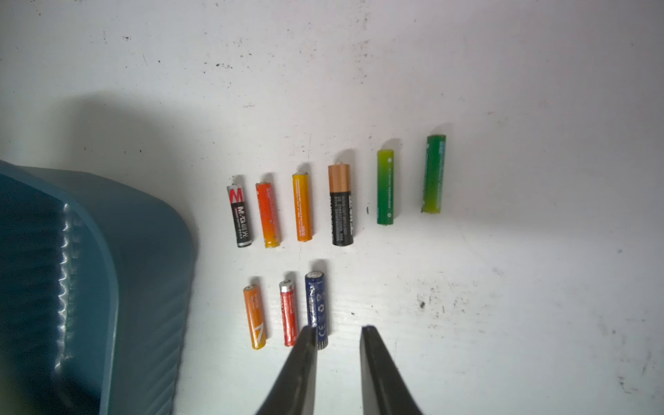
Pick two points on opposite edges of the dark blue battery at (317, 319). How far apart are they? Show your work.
Real span ≈ 5.3 cm
Edge pixels: (314, 271), (320, 349)
Span in pixels = √((320 - 314)² + (349 - 271)²) = 78 px
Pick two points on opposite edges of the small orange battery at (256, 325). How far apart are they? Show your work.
Real span ≈ 4.5 cm
Edge pixels: (250, 284), (260, 348)
Span in pixels = √((260 - 250)² + (348 - 284)²) = 65 px
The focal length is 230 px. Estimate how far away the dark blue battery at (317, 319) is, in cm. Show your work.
Distance from the camera = focal length × real span / span in pixels = 230 × 5.3 / 78 = 15.6 cm
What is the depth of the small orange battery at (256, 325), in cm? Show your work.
Distance from the camera = focal length × real span / span in pixels = 230 × 4.5 / 65 = 15.9 cm
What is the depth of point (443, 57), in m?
0.135
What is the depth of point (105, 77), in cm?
18.8
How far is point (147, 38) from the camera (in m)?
0.176
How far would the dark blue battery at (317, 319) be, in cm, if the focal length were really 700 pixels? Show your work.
Distance from the camera = focal length × real span / span in pixels = 700 × 5.3 / 78 = 47.6 cm
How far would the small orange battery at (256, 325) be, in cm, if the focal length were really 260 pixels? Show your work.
Distance from the camera = focal length × real span / span in pixels = 260 × 4.5 / 65 = 18.0 cm
